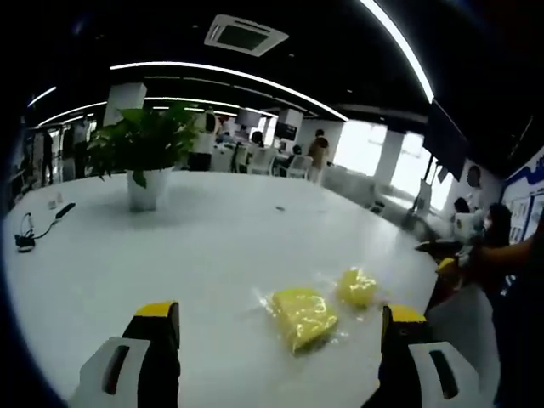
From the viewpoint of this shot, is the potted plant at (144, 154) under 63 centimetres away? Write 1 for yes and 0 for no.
1
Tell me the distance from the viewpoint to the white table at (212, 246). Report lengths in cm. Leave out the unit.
37.3
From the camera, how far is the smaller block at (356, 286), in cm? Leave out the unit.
29.8
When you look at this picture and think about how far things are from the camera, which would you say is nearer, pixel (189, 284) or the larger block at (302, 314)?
larger block at (302, 314)
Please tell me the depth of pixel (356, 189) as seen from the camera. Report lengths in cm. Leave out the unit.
132.9
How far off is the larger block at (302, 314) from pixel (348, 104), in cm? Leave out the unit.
514.1
